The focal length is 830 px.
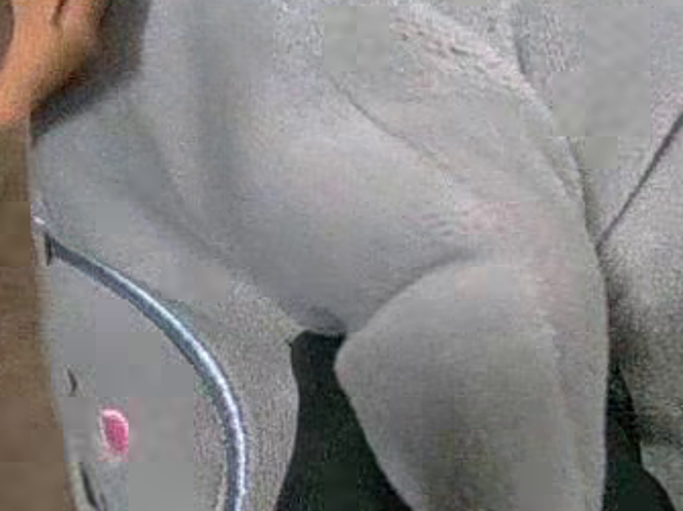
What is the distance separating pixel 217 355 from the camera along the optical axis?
0.110m

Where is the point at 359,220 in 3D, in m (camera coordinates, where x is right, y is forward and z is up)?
(0.002, 0.074, 0.003)

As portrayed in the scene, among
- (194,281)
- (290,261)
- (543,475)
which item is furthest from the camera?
(194,281)

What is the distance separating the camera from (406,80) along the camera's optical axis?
8.3 centimetres

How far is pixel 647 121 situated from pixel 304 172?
0.142 feet

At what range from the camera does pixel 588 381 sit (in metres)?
0.061

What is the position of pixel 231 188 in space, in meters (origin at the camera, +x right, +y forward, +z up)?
(-0.012, 0.092, 0.007)

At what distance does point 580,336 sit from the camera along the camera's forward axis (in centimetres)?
6.1

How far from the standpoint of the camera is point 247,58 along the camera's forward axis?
0.301 feet

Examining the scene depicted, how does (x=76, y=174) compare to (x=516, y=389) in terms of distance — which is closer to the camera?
(x=516, y=389)

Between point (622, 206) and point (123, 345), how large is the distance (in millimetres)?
73

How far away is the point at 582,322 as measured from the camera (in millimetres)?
62

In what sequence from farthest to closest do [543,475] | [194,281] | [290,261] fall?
[194,281] → [290,261] → [543,475]

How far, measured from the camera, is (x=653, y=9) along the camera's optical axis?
10.2 cm

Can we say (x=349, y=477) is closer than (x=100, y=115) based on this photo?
Yes

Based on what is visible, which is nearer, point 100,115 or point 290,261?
point 290,261

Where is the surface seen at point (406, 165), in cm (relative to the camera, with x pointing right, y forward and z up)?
(0.6, 7.3, 0.8)

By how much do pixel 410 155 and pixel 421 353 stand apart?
0.021 meters

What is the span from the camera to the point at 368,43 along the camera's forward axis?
0.086 metres

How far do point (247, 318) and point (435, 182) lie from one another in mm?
41

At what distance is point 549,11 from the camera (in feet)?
0.322

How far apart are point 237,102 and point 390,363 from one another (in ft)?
0.131

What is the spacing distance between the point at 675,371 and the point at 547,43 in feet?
0.133
